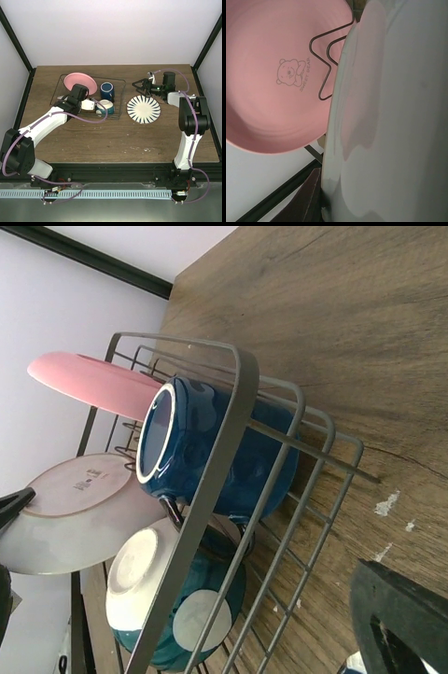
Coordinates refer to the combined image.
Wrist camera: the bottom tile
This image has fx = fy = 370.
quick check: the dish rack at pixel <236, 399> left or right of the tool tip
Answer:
Right.
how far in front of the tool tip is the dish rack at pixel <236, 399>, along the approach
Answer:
About 6.3 cm.
